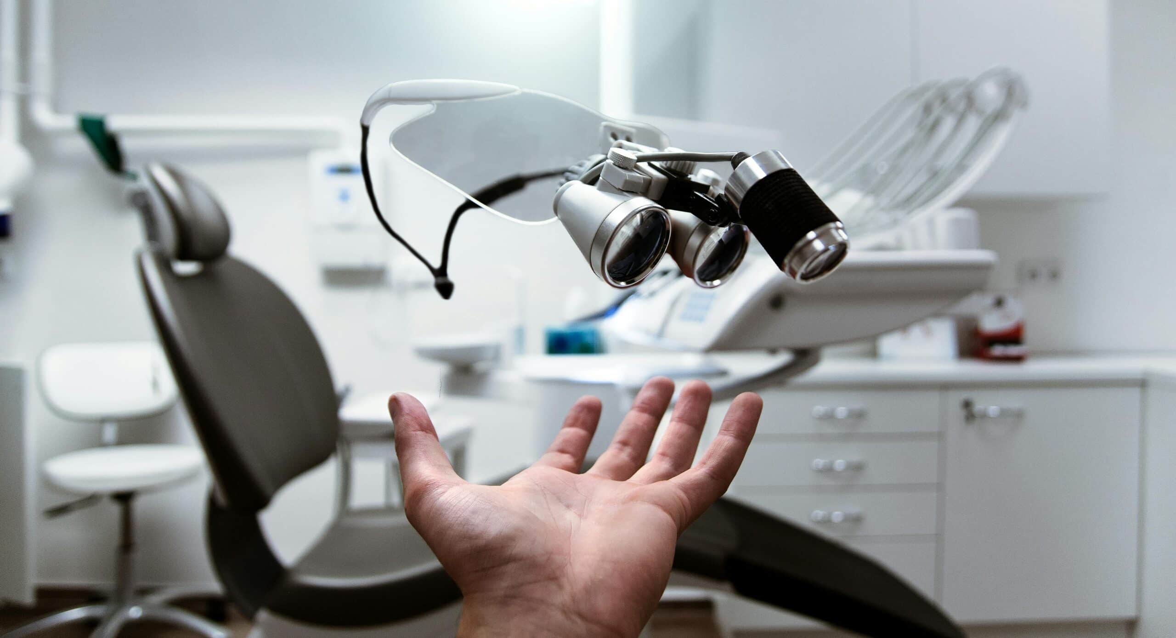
- the surface at [373, 126] depth value: 0.630m
- deeper of the surface at [960, 411] and the surface at [370, 131]: the surface at [960, 411]
- how much farther the white cabinet at [1041, 503] is than the surface at [259, 58]: 1.532m
- estimated 3D distance, the surface at [370, 131] to the white cabinet at [1041, 503]: 2.345m
